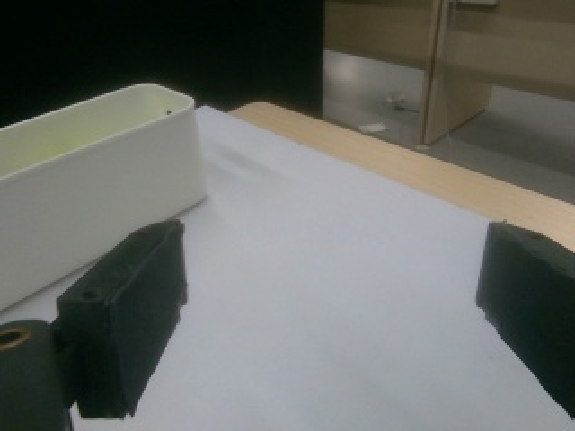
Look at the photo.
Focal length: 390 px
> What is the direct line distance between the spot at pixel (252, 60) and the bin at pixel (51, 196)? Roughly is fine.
1.3 metres
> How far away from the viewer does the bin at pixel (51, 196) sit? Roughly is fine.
0.3 metres
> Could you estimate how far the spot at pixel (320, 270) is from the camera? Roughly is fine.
0.3 metres
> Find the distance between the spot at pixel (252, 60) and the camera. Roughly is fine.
1.4 metres
